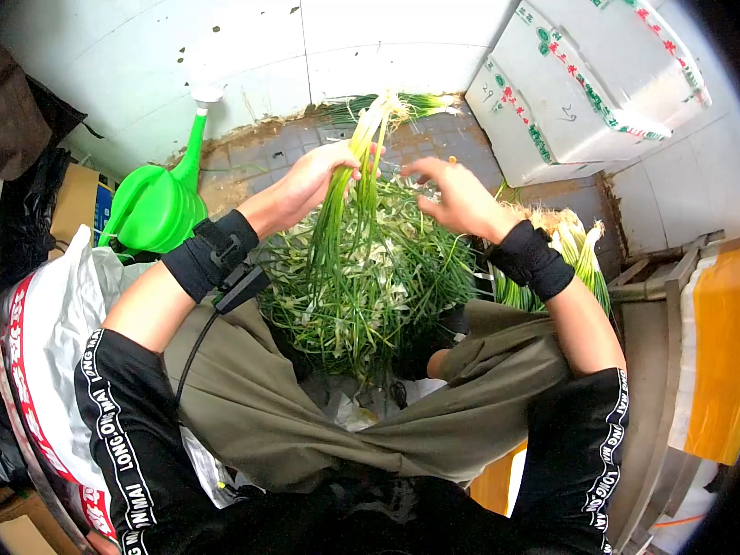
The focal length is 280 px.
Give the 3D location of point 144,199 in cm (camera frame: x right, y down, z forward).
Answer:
(-54.1, -19.3, 50.6)

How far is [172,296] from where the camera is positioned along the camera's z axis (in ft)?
0.695

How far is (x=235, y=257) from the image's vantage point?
260 mm

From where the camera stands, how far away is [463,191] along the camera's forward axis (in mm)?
305

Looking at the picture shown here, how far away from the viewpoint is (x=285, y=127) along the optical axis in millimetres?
815

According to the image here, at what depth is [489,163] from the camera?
0.882 m

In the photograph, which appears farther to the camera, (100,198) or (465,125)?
(465,125)

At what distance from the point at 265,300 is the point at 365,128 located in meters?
0.573

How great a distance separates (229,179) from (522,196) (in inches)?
39.11

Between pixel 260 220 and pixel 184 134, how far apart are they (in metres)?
0.679

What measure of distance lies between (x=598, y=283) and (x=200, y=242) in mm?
874

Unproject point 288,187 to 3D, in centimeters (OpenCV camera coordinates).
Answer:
(-8.0, -8.9, 26.1)

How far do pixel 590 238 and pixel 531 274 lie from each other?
48.8 cm

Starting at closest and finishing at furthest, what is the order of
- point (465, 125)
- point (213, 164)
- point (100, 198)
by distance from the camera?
point (100, 198) → point (213, 164) → point (465, 125)

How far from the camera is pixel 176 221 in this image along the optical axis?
565mm

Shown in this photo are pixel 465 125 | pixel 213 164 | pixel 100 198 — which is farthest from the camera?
pixel 465 125

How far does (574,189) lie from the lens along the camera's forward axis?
0.931 m

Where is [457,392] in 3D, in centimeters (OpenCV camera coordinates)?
(13.8, 17.6, 39.6)

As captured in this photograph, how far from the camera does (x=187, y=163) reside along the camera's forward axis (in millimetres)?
590

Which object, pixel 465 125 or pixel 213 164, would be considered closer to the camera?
pixel 213 164

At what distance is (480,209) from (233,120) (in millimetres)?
788

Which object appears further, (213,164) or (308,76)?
(213,164)

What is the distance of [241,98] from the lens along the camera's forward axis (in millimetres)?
619
